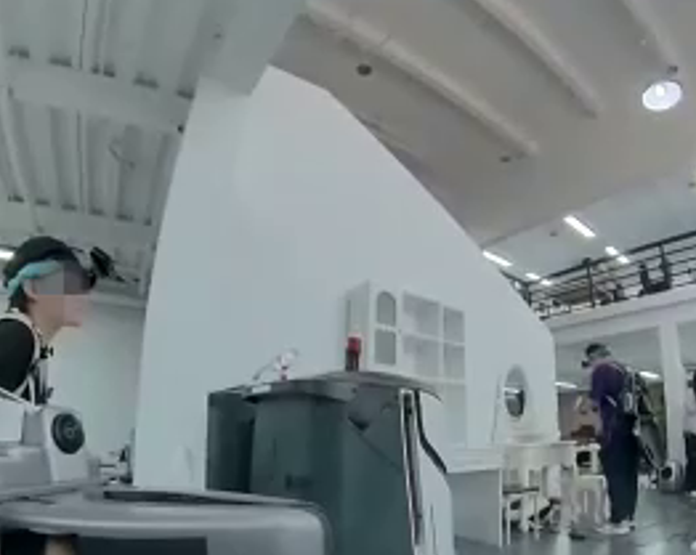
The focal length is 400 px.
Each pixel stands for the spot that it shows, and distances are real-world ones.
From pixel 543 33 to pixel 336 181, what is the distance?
4.376 m

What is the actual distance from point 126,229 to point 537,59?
230.72 inches

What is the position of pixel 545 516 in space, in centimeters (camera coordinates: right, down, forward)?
(177.7, 214.0, 288.6)

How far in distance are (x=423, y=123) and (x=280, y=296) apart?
16.790 ft

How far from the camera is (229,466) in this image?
61.70 inches

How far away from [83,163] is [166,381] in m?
2.145

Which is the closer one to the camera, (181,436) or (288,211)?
(181,436)

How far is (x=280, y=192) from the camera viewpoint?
2936mm

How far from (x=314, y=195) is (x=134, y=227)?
69.40 inches

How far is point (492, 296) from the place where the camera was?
392.5 centimetres

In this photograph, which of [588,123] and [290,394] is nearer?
[290,394]

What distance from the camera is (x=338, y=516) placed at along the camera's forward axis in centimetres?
110.2

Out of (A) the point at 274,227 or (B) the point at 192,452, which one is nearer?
(B) the point at 192,452

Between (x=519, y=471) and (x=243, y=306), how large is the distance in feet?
8.447

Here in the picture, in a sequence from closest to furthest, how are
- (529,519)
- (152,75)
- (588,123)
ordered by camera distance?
(152,75)
(529,519)
(588,123)

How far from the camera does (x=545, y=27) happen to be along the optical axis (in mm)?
5053

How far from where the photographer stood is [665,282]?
4972 millimetres

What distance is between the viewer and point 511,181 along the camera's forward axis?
7.169 meters

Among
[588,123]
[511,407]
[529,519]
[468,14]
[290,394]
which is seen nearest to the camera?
[290,394]

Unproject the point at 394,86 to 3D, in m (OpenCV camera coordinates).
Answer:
(0.638, -2.955, 6.060)

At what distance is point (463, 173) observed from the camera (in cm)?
755.0

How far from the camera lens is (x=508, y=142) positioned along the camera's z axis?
6.667m

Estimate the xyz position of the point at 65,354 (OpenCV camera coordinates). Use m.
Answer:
(-3.291, 0.734, 4.206)
